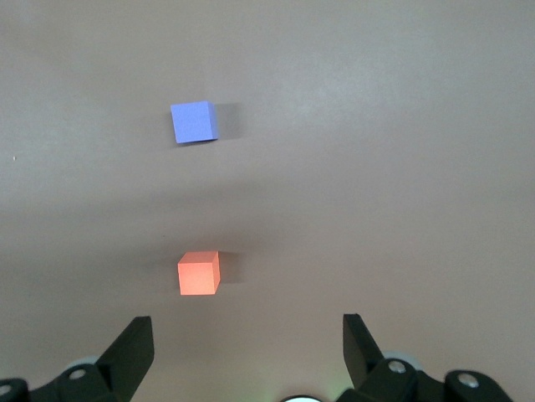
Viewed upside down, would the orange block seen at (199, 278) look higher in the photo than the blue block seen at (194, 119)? Yes.
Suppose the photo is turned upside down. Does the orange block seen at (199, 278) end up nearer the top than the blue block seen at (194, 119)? Yes.
